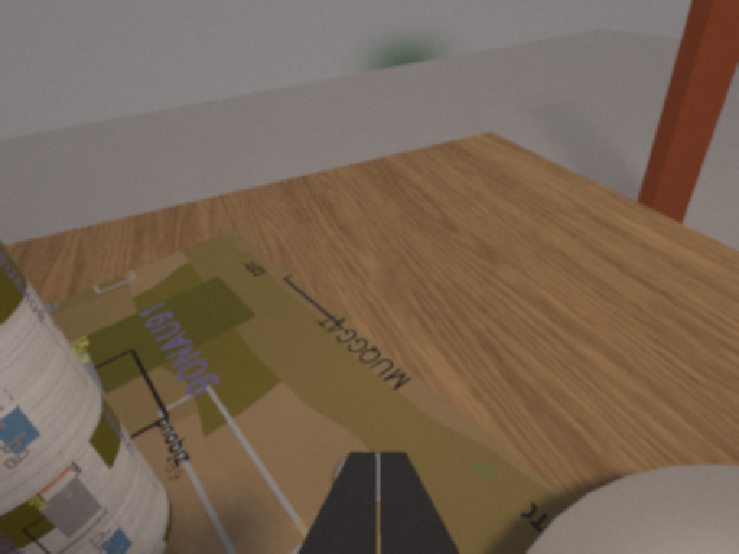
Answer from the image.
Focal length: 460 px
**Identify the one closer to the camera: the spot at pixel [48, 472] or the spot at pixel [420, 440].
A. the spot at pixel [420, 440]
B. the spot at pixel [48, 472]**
B

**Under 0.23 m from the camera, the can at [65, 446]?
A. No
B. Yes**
B

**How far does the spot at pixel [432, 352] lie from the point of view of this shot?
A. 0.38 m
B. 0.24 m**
B

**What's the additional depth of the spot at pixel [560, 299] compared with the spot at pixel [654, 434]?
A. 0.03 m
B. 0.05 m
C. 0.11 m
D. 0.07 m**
D

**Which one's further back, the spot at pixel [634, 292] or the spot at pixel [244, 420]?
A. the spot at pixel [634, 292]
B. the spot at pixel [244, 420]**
A

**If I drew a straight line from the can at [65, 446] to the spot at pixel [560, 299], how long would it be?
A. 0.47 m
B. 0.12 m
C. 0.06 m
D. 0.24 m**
D

